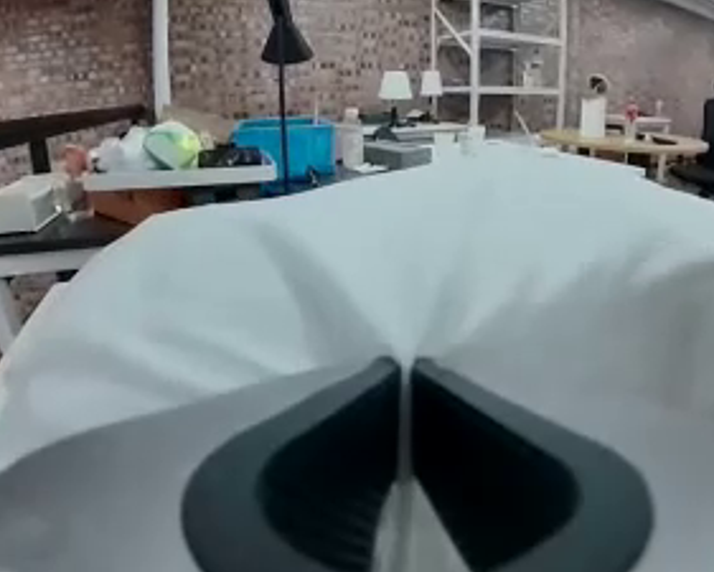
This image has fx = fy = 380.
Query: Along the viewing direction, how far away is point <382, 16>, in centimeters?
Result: I'd estimate 250.8 centimeters.
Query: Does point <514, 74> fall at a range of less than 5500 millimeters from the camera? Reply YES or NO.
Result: YES
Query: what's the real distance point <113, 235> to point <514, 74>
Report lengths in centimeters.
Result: Estimated: 356.9 centimeters.
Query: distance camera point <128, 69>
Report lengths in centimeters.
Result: About 222.7 centimeters from the camera.
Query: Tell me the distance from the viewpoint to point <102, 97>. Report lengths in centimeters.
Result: Depth: 226.1 centimeters.
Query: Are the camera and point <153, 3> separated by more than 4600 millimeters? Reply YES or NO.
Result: NO
